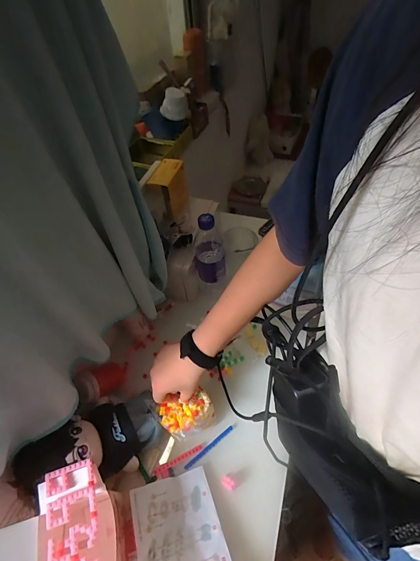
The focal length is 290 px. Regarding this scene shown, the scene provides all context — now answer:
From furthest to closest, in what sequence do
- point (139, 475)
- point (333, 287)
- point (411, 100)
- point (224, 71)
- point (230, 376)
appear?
point (224, 71) > point (230, 376) > point (139, 475) > point (333, 287) > point (411, 100)

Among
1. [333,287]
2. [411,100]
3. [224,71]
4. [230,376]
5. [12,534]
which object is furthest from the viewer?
[224,71]

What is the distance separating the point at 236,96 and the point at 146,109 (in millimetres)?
602

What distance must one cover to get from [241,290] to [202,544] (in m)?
0.365

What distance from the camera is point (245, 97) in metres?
1.281

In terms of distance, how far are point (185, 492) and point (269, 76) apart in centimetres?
190.6

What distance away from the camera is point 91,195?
0.424 m

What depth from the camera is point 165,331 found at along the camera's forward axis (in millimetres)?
659

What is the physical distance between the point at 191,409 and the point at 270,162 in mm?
1485

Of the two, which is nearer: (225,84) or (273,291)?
(273,291)

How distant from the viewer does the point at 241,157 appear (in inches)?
53.90

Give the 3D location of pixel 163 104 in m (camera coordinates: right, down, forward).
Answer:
(-0.123, -0.471, 0.785)

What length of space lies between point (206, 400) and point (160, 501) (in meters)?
0.157

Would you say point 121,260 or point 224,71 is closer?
point 121,260

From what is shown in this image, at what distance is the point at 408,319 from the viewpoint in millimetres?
194

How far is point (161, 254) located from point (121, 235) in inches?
5.97

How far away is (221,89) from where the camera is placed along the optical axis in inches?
40.41

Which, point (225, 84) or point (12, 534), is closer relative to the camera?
point (12, 534)

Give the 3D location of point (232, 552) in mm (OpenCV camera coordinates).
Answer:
(33, 400, 432)

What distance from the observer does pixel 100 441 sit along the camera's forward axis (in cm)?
46.4

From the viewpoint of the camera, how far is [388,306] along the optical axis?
20.3 centimetres

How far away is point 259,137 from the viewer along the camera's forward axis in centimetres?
152.8

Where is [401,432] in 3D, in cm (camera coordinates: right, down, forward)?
(15.4, 12.2, 23.5)
